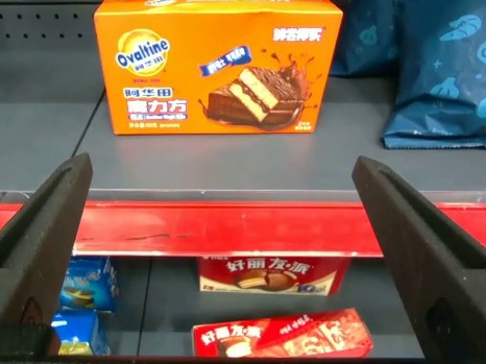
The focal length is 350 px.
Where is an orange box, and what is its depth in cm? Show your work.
Position in the image: (219, 66)
Edges: (102, 66), (329, 66)
Apparent size = 329 - 102 = 227 px
Real size ≈ 18.0 cm
Distance = focal length × real size / apparent size = 350 × 18.0 / 227 = 27.8 cm
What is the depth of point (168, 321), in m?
0.58
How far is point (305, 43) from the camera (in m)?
0.27
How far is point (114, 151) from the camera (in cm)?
28.9
